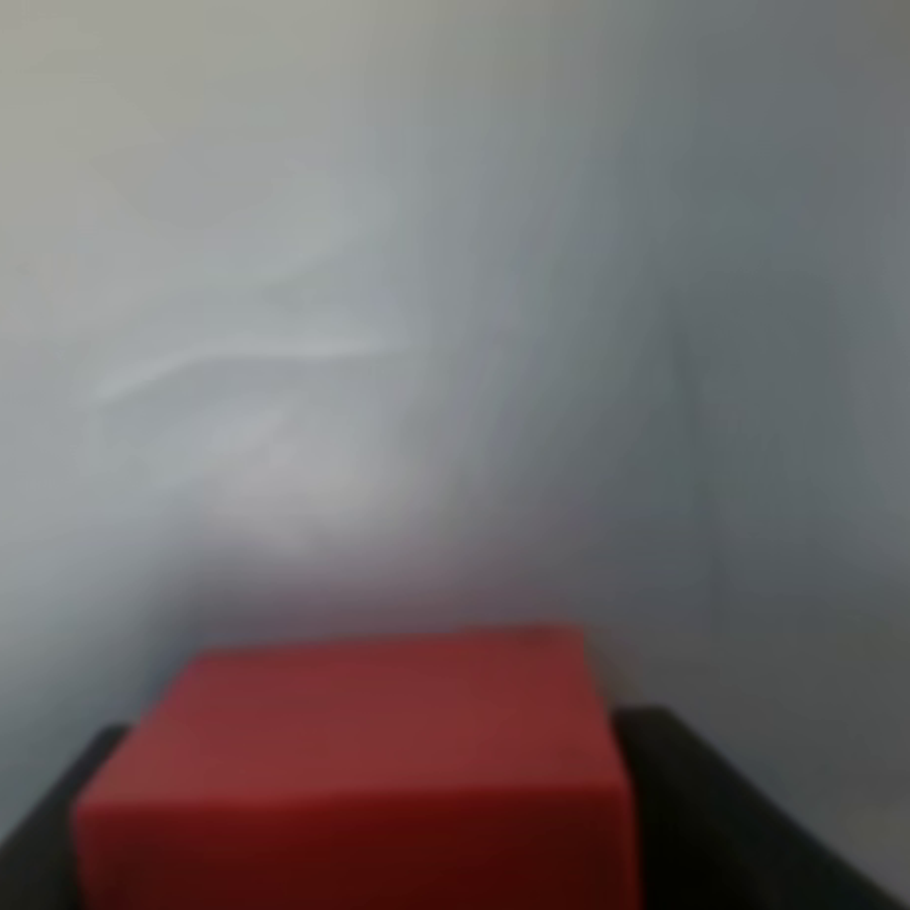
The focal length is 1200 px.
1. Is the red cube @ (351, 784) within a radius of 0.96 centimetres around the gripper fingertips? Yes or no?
No
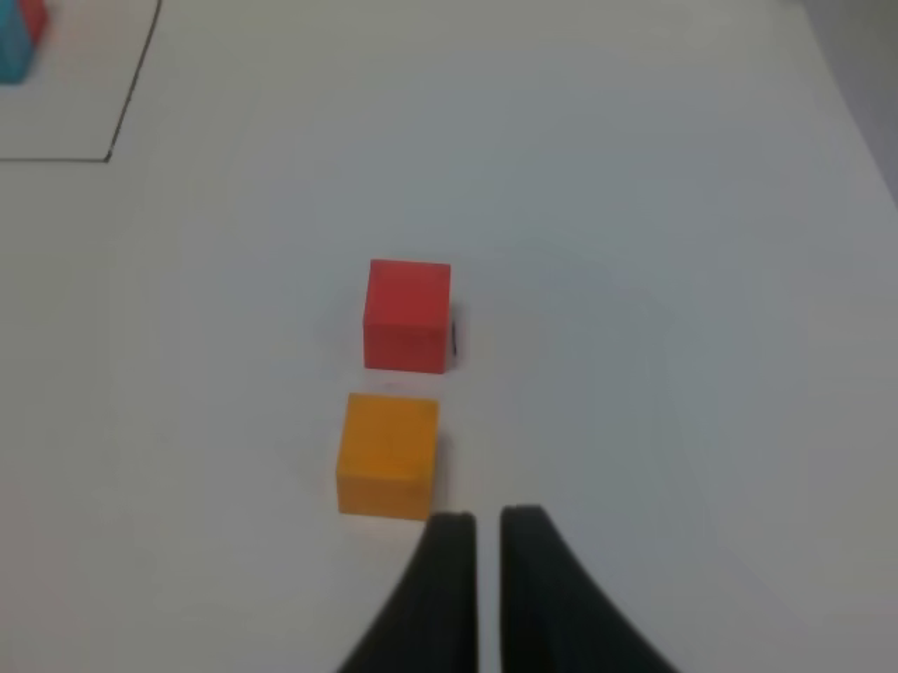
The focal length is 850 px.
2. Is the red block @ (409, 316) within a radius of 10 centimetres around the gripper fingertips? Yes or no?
No
